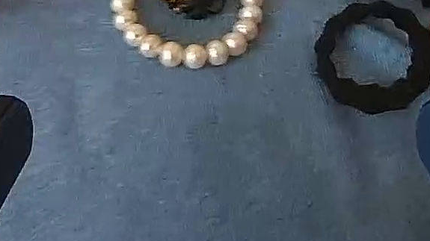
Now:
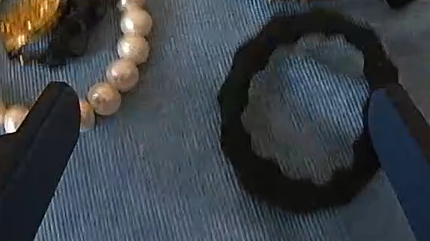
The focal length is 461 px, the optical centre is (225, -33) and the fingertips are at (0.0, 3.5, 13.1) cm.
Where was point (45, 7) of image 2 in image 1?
out of view
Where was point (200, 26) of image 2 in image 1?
[298, 3]
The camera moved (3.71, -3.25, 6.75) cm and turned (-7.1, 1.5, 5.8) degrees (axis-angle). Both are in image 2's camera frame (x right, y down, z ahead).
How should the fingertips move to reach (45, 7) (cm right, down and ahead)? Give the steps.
Match in image 1: out of view, so can't triangulate
Estimated depth ≈ 13.8 cm
Right of the camera ≈ -5.7 cm
Down from the camera ≈ 1.2 cm
From the fingertips = (right, down, depth) - fingertips = (-5.7, 1.2, 13.8) - (0.0, 3.5, 13.1) = (-5.7, -2.3, 0.7) cm
Between the fingers? no
